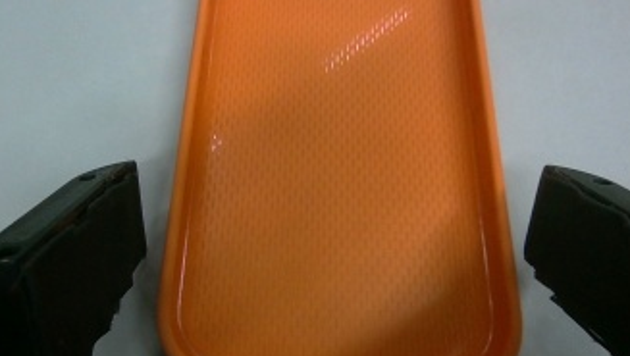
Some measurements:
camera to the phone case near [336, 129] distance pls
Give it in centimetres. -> 11.0 cm, roughly.
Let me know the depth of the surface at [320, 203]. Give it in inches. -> Around 4.1 in.
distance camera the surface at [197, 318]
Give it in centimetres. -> 9.3 cm.
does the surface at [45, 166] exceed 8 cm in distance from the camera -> yes
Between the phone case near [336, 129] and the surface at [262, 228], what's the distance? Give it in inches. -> Roughly 1.3 in.
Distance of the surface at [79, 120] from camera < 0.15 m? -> yes
